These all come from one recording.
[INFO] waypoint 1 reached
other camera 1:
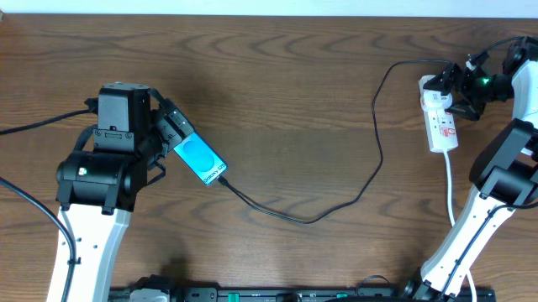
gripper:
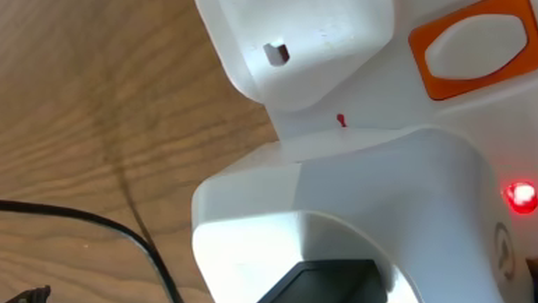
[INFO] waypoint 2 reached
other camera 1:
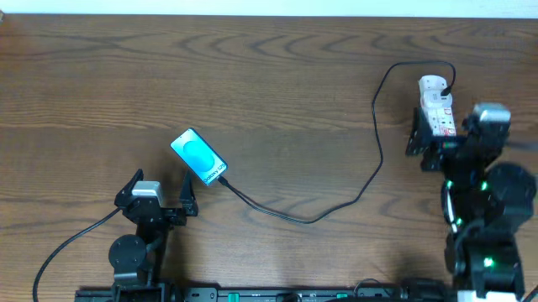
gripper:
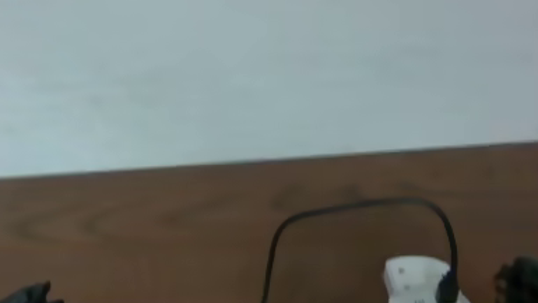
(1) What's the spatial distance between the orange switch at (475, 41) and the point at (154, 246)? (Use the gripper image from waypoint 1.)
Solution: Somewhere around 18.7 centimetres.
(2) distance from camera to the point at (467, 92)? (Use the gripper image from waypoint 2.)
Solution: Depth: 59.6 centimetres.
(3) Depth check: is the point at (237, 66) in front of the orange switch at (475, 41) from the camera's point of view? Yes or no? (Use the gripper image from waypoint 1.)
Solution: No
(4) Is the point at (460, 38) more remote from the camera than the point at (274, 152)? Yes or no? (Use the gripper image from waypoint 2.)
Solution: No
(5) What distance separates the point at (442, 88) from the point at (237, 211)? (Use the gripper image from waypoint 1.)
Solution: About 4.7 centimetres.
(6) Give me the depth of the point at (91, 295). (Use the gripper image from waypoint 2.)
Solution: Somewhere near 48.3 centimetres.
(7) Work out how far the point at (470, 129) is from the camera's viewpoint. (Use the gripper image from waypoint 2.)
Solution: The depth is 63.0 centimetres.
